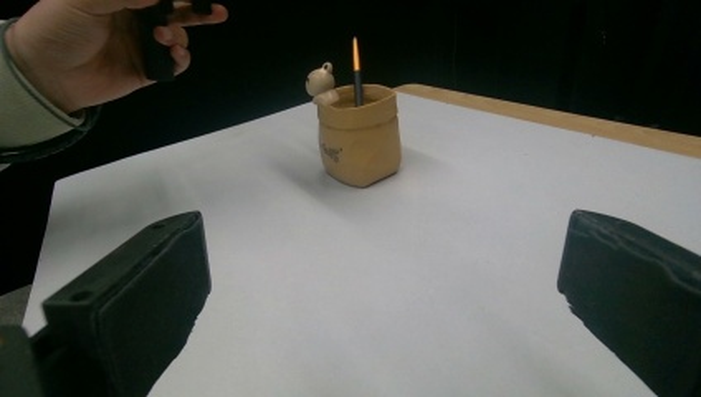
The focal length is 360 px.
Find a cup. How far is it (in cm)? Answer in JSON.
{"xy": [359, 138], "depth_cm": 31.4}
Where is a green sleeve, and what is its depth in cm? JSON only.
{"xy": [30, 123], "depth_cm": 28.0}
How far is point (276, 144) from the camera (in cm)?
46.3
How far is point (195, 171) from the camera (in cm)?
42.3
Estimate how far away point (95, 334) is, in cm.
5.3
